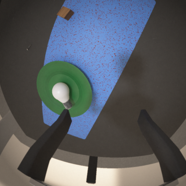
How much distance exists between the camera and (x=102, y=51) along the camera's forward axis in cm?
20.0

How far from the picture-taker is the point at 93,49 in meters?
0.201

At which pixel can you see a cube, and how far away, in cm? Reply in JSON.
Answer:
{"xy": [65, 13], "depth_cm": 13.9}

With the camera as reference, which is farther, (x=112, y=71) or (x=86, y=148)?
(x=86, y=148)

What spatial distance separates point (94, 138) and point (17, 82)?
44.8cm

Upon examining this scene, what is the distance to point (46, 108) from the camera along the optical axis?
331 mm

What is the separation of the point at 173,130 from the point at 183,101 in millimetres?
218

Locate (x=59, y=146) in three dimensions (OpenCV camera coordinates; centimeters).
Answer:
(-24.9, 38.0, 51.5)

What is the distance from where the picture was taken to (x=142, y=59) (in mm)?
191

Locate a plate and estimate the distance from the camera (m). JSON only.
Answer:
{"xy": [74, 83], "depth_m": 0.251}

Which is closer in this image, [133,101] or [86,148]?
[133,101]

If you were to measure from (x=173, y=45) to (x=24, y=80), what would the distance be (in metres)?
0.532

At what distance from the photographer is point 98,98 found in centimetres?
26.8

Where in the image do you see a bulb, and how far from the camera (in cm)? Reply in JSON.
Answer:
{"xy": [62, 94], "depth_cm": 22.0}

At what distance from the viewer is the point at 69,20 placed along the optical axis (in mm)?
168

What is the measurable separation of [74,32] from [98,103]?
0.729 feet

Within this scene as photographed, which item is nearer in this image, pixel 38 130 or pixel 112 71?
pixel 112 71

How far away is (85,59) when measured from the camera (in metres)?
0.216

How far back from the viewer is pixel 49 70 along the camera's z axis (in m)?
0.232

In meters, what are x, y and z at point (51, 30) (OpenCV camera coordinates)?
(-0.125, -0.174, 0.185)
